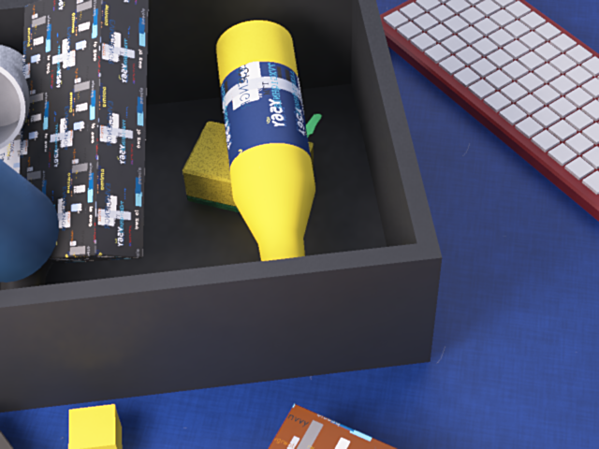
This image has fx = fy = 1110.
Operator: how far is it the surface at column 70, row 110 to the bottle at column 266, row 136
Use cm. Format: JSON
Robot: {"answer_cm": 13.8}
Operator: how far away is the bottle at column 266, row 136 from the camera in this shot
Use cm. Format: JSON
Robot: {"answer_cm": 79.2}
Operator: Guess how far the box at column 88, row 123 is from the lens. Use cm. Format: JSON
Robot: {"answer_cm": 73.7}
